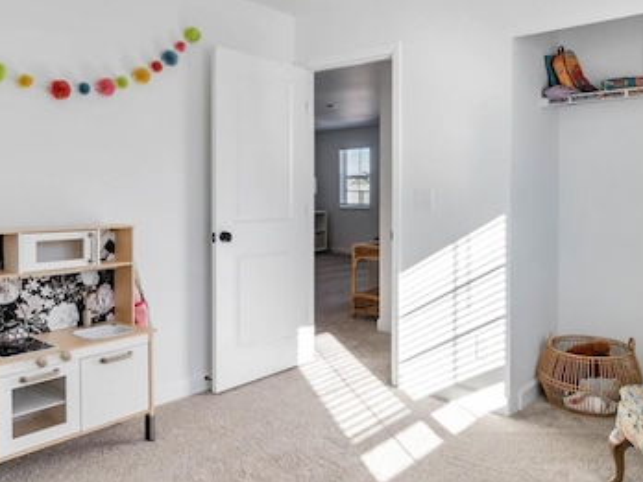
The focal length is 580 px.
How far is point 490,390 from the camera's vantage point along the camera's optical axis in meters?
3.23

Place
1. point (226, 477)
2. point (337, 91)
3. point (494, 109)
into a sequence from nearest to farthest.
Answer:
point (226, 477) < point (494, 109) < point (337, 91)

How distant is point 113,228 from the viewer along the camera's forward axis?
2974 mm

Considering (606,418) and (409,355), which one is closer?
(606,418)

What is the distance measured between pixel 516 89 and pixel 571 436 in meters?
1.81

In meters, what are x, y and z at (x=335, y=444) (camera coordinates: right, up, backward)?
(0.08, -0.98, -2.85)

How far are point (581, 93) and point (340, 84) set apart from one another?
376 centimetres

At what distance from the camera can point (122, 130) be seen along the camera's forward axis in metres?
3.20

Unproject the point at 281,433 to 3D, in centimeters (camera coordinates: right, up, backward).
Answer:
(-19, -97, -300)

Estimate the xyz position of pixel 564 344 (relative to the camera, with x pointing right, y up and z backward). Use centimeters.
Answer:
(149, -63, -344)

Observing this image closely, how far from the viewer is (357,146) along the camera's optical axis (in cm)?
1031

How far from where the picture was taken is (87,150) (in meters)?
3.07

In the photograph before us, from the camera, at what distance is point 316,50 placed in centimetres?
389

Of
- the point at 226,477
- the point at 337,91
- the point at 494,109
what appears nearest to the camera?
the point at 226,477

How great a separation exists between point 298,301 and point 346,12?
197cm

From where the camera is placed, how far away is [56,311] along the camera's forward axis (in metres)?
3.02

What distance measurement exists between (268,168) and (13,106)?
1467 mm

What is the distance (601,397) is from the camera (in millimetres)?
2992

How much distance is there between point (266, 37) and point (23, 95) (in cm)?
162

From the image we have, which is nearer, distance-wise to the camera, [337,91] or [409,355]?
[409,355]

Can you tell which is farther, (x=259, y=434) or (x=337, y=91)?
(x=337, y=91)

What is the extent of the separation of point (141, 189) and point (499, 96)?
2043mm

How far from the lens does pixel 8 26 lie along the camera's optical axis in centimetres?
276
